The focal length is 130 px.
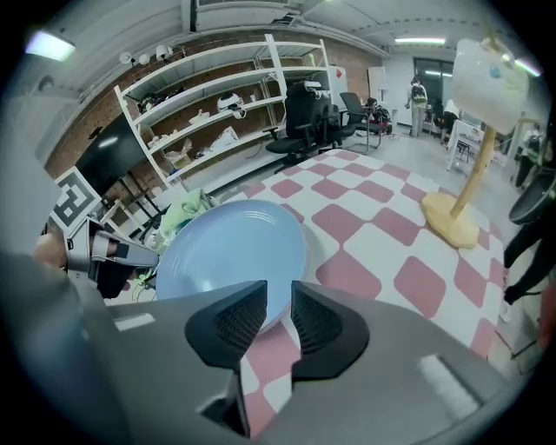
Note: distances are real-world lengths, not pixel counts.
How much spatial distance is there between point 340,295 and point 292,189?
1.004 feet

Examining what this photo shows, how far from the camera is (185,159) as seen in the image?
1.38 meters

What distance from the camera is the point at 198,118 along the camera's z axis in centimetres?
122.8

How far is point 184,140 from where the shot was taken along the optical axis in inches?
63.25

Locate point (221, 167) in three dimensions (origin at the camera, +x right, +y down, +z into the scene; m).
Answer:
(-1.013, -0.891, 2.154)

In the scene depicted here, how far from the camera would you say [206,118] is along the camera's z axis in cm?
130.2

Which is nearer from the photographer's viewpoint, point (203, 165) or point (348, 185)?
point (348, 185)

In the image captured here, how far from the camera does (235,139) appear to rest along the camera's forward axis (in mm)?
1595

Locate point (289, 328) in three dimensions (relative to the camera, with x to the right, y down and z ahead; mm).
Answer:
(14, 141, 136)

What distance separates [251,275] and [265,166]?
223.8 cm

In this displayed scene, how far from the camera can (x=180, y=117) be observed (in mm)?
1397

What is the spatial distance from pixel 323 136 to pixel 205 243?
180.7cm

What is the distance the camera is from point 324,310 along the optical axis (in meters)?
0.07

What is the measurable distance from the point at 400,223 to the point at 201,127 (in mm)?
2475

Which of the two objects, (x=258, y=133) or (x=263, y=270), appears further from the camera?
(x=258, y=133)

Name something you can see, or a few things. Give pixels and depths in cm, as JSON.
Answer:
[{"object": "plate", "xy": [231, 247], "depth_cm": 23.2}]

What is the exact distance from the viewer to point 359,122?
173.4cm

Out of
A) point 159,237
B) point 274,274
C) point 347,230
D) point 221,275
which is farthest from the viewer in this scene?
point 159,237
